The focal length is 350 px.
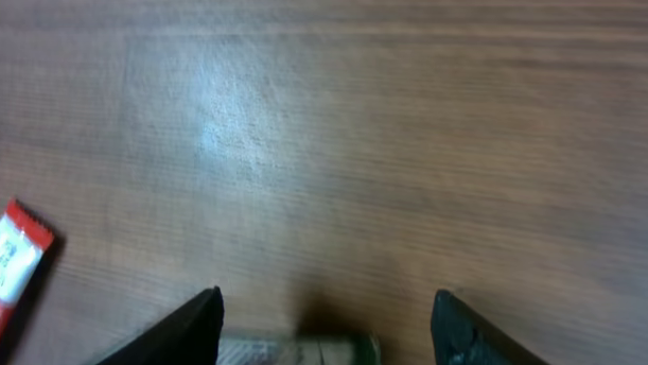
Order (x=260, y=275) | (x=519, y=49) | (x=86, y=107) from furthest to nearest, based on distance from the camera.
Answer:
1. (x=86, y=107)
2. (x=260, y=275)
3. (x=519, y=49)

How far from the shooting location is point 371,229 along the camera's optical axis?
113 millimetres

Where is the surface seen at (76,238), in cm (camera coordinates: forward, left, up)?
(14.4, 10.4, -2.3)

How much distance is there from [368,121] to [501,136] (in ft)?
0.133

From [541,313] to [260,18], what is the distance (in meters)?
0.133

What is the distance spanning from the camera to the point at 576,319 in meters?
0.097

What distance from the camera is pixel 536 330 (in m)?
0.100

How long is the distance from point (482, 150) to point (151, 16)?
0.438 feet

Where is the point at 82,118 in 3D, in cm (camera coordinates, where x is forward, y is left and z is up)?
(14.4, 10.2, 2.7)

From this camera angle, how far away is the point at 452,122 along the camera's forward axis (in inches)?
4.19

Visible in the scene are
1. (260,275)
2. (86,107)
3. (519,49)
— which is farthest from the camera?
(86,107)

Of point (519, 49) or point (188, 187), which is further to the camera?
point (188, 187)

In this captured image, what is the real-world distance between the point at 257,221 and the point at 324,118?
0.043 meters

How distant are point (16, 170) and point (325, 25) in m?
0.151

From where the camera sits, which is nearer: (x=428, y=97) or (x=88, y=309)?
(x=428, y=97)

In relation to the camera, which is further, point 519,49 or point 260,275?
point 260,275

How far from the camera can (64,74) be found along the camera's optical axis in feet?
0.482

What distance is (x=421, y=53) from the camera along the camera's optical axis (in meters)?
0.109

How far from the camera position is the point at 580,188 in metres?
0.097

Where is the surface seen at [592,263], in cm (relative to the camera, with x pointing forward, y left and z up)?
(9.6, -7.6, -2.3)

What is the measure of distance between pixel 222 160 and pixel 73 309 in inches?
3.67

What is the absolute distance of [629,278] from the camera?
0.309ft

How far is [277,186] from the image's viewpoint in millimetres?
121
